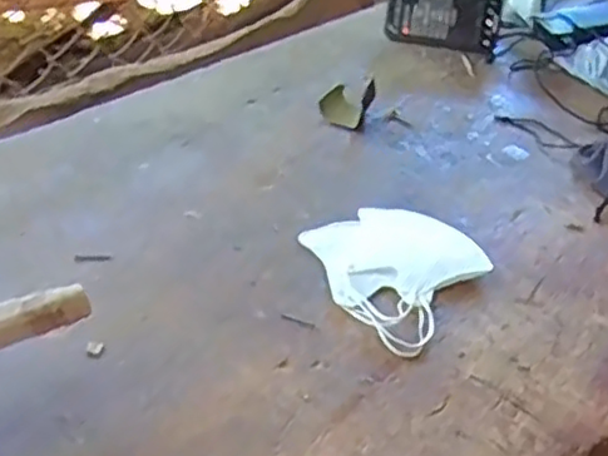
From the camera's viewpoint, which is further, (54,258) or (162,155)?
(162,155)

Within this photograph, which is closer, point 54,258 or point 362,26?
point 54,258

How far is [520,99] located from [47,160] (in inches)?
19.92

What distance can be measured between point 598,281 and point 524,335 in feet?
0.36

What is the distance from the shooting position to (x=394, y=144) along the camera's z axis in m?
0.78

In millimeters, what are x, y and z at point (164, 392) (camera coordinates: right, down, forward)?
(-85, 102, 487)

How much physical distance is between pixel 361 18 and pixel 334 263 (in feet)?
1.62

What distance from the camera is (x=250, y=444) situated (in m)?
0.46

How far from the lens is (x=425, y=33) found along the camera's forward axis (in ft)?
3.20

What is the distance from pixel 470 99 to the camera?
855 millimetres

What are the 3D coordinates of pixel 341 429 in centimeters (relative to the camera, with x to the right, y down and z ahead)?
(2.4, 12.4, 47.6)

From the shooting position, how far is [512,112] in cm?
84.1

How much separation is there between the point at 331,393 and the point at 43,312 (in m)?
0.18

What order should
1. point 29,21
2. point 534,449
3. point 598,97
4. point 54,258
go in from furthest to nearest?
1. point 29,21
2. point 598,97
3. point 54,258
4. point 534,449

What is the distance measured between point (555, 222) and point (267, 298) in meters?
0.28

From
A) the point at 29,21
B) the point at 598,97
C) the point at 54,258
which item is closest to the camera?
the point at 54,258

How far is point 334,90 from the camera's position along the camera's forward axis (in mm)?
838

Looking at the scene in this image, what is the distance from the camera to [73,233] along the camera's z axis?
619 millimetres

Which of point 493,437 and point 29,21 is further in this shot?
point 29,21

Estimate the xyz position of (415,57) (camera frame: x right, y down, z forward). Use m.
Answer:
(0.138, -0.212, 0.934)

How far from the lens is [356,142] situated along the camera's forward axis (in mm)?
773

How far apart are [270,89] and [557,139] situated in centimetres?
31.9

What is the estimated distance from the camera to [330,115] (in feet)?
2.66
